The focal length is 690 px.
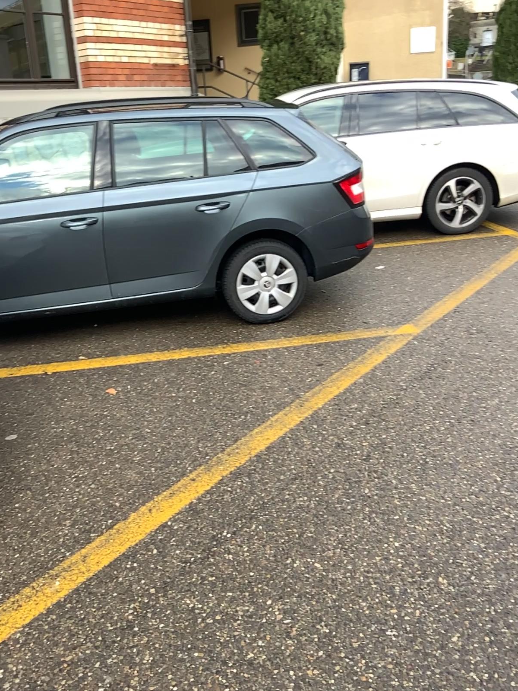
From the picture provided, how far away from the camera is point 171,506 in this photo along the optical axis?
270 cm

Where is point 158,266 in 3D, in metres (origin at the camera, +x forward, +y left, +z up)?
(4.45, 0.65, 0.51)

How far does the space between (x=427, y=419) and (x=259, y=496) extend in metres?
1.01

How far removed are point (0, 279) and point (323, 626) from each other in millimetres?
3079

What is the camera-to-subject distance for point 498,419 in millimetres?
3301

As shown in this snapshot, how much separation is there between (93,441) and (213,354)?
1.13 meters

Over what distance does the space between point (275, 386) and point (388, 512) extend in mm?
1261

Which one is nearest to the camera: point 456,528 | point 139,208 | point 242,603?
point 242,603

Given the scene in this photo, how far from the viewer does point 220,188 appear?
444 cm

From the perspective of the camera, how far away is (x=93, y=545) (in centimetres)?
254

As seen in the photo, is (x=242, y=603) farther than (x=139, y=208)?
No

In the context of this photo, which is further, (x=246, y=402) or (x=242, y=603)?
(x=246, y=402)

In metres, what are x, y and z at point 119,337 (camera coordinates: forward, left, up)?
(4.55, 0.92, 0.05)

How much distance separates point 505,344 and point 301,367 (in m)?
1.24

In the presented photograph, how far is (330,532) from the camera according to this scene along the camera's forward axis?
2549mm

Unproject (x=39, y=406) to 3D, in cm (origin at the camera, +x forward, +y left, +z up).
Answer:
(367, 116, -32)

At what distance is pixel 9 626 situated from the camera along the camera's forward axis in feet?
7.12

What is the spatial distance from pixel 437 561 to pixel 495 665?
0.45 metres

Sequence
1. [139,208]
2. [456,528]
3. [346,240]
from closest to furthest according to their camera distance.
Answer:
[456,528], [139,208], [346,240]

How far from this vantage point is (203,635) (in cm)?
210

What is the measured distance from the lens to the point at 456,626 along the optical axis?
6.84ft

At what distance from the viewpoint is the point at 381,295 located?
4838mm
